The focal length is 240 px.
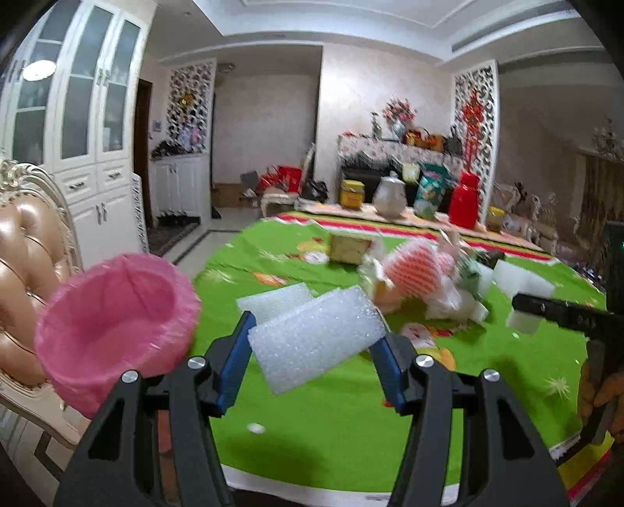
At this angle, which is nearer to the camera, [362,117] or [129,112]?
[129,112]

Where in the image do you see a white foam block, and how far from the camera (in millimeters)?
(312, 335), 98 millimeters

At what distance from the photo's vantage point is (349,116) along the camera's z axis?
98.34 inches

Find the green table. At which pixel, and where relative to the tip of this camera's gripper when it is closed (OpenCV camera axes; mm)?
[351,421], offset (35, 109, 42)

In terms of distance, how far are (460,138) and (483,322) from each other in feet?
9.959

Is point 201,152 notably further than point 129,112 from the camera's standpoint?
Yes

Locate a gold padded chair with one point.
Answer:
(27, 265)

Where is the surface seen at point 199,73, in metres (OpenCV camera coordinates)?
(-1.600, -2.623, 2.399)

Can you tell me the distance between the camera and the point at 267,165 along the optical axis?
3818 mm

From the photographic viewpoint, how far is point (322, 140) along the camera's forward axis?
103.26 inches

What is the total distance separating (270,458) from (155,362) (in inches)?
5.59

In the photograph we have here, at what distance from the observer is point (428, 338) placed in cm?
27.7

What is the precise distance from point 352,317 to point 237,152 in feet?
14.073

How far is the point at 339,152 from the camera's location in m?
2.372

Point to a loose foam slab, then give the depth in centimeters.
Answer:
[273,302], 14.5 centimeters

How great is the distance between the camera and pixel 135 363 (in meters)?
0.165

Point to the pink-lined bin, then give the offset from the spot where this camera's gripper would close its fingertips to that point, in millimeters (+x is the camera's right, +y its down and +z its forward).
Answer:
(113, 324), offset (-348, 83, 175)

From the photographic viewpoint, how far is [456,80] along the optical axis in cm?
211.0

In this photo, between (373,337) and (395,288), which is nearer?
(373,337)

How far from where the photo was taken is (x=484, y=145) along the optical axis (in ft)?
6.286

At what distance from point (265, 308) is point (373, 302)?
210 millimetres

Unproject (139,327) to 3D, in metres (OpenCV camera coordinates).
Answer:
(-0.303, 0.124, 0.331)
